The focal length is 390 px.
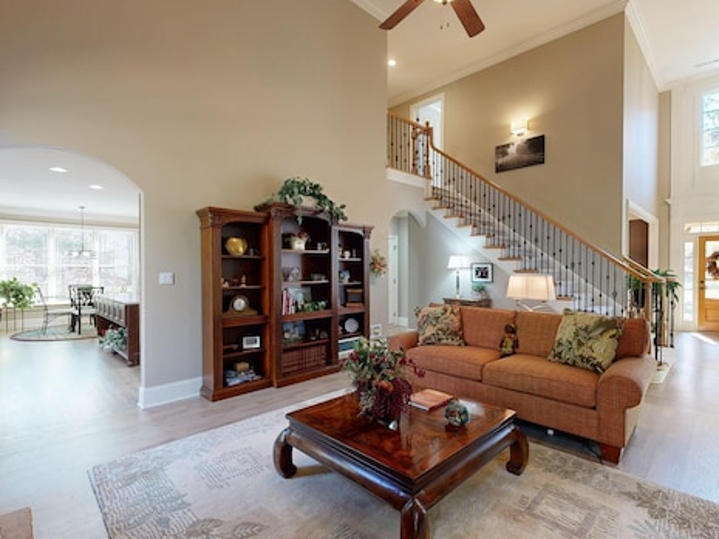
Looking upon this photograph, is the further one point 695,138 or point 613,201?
point 695,138

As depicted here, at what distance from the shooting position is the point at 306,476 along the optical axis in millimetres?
2403

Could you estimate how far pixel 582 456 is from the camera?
2556mm

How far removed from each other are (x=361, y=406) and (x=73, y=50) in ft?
12.0

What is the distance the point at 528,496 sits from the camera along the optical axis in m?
2.11

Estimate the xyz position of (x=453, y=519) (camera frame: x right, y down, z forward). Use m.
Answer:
(0.49, 1.28, 1.94)

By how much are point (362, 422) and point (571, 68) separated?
6.51 metres

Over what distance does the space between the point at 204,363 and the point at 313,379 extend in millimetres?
1162

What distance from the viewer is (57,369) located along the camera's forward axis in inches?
198

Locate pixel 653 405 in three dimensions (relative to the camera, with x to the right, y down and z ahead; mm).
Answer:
(2762, 1274, 3428)

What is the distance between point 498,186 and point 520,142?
0.82 meters

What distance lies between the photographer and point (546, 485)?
221 centimetres

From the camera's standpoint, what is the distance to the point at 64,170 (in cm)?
574

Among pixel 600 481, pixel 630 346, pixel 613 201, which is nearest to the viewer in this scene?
pixel 600 481

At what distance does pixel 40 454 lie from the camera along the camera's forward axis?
2.80m

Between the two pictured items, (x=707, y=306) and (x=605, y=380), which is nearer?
(x=605, y=380)

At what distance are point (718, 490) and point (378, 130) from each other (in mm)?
5215

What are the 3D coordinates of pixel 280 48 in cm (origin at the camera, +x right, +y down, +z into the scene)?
(-90, -258, 458)

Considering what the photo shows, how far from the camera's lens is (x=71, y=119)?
3.31 meters

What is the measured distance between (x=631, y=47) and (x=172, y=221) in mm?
6929

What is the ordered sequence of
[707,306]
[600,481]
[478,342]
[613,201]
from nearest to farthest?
1. [600,481]
2. [478,342]
3. [613,201]
4. [707,306]

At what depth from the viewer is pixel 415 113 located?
29.0 ft

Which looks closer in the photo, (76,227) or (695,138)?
(695,138)
